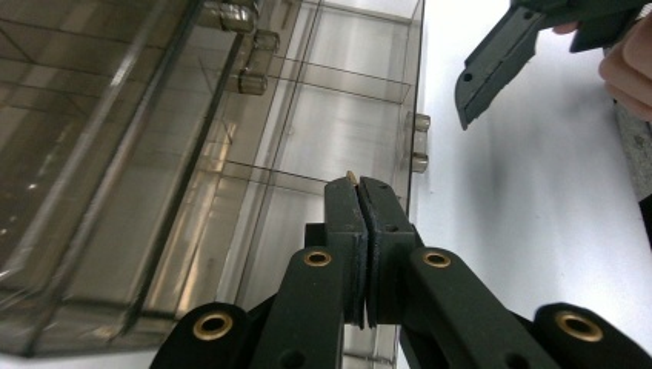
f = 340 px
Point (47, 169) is 0 cm above the table.
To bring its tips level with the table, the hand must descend 6 cm.
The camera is 17 cm above the table.
